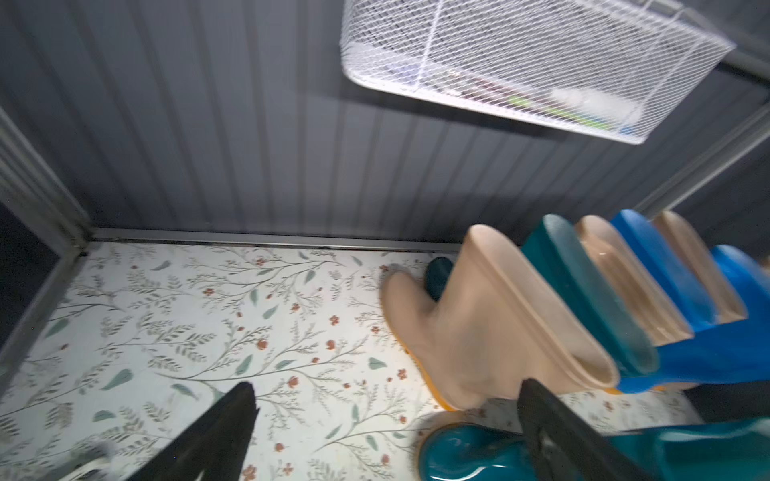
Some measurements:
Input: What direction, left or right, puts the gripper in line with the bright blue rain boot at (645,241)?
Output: Right.
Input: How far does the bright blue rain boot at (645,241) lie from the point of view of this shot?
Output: 355 millimeters.
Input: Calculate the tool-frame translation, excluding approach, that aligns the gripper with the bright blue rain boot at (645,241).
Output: Right by 345 millimeters, then down by 74 millimeters.
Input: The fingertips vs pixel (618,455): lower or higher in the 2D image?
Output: Higher.
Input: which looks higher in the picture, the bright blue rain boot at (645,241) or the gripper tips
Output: The bright blue rain boot at (645,241).
